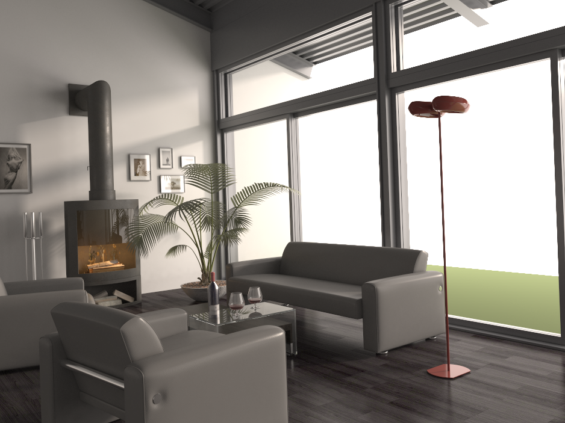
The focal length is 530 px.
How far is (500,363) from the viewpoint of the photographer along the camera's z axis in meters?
3.67

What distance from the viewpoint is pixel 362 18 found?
5532 millimetres

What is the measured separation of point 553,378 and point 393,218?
85.4 inches

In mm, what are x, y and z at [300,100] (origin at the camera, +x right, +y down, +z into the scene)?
(214, -1292, 6183)

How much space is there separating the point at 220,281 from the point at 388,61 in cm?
330

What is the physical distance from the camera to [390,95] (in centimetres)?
516

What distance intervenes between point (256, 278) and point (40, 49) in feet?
12.6

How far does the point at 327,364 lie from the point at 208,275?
2908 millimetres

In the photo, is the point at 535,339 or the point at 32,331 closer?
the point at 32,331

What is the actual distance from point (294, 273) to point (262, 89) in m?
3.73

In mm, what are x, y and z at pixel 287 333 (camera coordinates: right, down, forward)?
(39, 907, 4012)

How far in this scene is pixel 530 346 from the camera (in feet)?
13.3

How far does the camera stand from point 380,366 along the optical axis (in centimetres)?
371

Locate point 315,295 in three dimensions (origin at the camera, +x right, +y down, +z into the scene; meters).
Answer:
(0.27, 0.68, 4.32)

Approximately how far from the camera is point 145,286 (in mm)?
7091

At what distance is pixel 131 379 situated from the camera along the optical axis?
212 cm

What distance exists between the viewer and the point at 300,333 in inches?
185

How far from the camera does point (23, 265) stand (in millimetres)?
6196

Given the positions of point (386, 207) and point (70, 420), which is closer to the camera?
point (70, 420)

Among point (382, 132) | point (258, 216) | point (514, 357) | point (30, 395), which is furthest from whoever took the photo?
point (258, 216)

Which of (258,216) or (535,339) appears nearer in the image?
(535,339)

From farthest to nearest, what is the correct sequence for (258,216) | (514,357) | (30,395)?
1. (258,216)
2. (514,357)
3. (30,395)

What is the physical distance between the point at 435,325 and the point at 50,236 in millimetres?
4529
